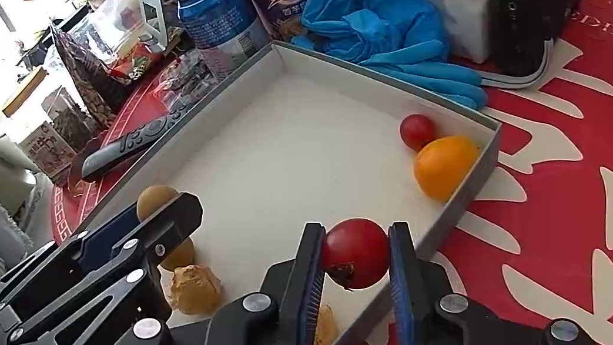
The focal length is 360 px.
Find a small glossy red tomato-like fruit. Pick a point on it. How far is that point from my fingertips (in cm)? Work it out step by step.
Where the fingertips would meet: pixel (360, 240), depth ~ 12.9 cm
Small glossy red tomato-like fruit: pixel (355, 252), depth ~ 10.5 cm
Ahead = object depth - fingertip depth = 10.5 - 12.9 = -2.4 cm
Right of the fingertips ~ -0.2 cm
Down from the fingertips ~ -0.3 cm
Straight-line distance = sqrt(ahead**2 + right**2 + down**2) = sqrt((-2.4)**2 + (-0.2)**2 + (-0.3)**2) = 2.4 cm
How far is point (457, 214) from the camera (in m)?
0.18
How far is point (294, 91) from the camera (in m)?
0.30
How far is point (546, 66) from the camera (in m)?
0.24
